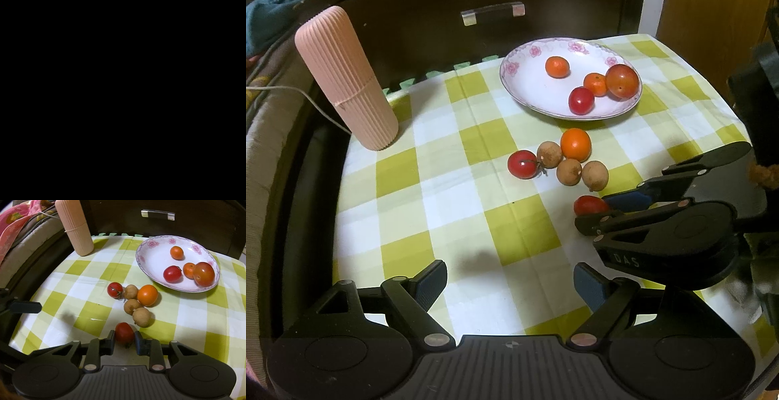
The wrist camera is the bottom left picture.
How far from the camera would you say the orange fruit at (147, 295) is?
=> That's 17 cm.
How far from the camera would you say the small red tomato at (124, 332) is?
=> That's 14 cm.
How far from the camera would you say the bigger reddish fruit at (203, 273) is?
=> That's 14 cm.
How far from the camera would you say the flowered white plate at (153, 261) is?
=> That's 23 cm.
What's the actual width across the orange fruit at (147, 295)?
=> 3 cm wide.
